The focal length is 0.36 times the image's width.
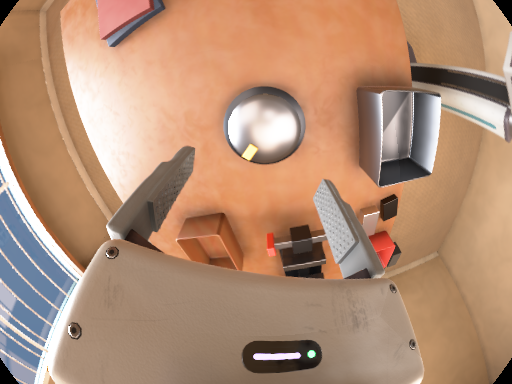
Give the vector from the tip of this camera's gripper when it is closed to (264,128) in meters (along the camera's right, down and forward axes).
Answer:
(0.012, -0.090, 0.142)

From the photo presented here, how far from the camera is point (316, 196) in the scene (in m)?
0.151

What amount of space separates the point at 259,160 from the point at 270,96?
0.375ft

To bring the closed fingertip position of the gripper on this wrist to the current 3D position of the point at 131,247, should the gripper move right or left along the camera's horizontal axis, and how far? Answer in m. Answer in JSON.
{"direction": "left", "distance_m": 0.037}

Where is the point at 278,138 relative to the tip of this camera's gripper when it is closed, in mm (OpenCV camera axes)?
(36, -75, 152)

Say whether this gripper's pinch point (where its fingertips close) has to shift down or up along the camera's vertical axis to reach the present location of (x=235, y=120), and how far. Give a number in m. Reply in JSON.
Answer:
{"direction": "up", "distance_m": 0.103}

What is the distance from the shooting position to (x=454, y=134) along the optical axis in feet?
3.059

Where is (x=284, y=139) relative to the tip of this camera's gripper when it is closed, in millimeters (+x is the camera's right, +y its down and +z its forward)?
(46, -74, 153)

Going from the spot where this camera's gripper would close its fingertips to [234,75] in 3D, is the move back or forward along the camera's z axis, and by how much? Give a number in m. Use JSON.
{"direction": "forward", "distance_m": 0.134}

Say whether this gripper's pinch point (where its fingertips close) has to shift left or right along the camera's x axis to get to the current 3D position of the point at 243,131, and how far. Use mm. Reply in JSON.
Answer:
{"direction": "left", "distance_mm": 23}

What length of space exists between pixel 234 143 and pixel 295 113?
116 mm

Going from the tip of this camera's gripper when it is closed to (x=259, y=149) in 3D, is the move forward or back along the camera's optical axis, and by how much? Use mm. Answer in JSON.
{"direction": "forward", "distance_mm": 164}

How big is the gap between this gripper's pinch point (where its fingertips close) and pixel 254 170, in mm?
242

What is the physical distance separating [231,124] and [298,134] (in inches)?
4.51

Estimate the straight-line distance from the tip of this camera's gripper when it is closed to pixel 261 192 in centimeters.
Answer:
27.0

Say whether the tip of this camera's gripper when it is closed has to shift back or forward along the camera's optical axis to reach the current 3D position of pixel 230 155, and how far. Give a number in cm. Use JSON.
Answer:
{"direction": "forward", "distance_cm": 22.2}

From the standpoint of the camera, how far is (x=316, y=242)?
16.48 inches

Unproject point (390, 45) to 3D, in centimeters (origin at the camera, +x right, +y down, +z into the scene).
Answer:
(27.0, -29.4, 21.3)

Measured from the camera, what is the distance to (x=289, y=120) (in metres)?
0.281

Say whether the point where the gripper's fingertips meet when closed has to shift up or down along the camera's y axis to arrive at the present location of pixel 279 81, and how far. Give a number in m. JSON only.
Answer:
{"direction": "up", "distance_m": 0.182}
